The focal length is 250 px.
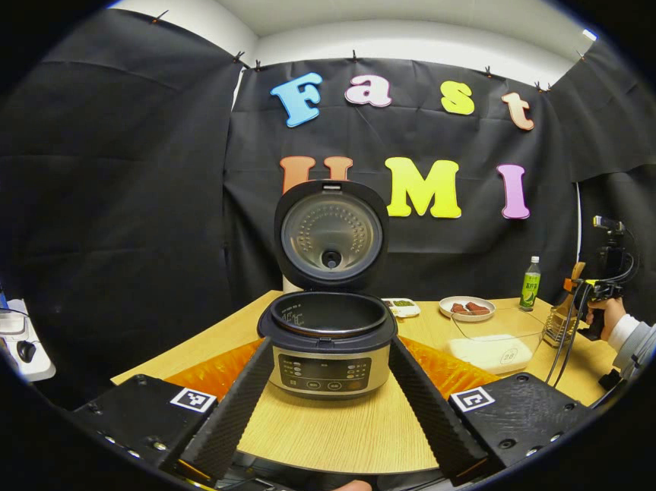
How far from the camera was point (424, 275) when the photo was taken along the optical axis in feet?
3.27

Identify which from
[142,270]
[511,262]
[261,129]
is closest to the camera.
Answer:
[142,270]

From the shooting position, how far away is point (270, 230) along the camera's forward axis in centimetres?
102.5

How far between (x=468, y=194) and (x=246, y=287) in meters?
1.13

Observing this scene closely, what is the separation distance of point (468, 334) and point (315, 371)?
0.47 metres

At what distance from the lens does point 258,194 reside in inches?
40.44

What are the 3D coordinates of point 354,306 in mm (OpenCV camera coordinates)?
(52, 140, 473)

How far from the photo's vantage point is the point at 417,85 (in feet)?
2.97

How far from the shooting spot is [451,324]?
2.031ft

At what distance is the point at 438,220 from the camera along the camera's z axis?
3.219 ft

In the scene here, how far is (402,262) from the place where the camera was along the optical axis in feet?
3.31

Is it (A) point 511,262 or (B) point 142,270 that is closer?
(B) point 142,270

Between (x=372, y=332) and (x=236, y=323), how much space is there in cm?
44.1

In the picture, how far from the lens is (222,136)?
38.01 inches

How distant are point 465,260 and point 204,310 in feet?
3.90

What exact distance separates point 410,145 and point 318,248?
0.81 metres

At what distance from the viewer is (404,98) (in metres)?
0.93

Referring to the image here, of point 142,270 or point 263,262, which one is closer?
point 142,270

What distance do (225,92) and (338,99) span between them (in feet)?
1.92

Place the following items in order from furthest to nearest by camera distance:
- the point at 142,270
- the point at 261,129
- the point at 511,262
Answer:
1. the point at 261,129
2. the point at 511,262
3. the point at 142,270

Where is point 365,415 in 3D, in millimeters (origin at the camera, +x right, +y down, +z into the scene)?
(52, 301, 285)

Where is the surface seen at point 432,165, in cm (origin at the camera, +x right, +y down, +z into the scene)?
(47.2, -40.9, 96.9)

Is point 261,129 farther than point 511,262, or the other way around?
point 261,129
